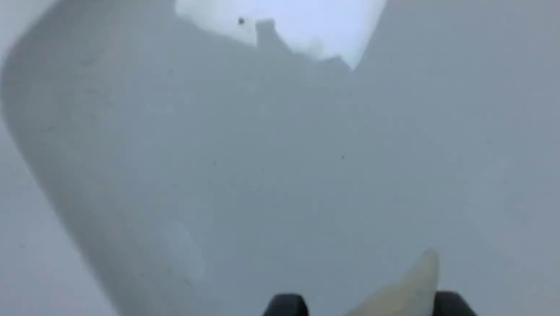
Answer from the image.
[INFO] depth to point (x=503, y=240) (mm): 222
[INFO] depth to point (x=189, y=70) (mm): 267
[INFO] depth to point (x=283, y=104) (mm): 253
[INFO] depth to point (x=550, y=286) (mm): 216
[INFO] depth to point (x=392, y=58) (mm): 237
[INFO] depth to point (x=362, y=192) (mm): 241
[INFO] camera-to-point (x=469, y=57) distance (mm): 227
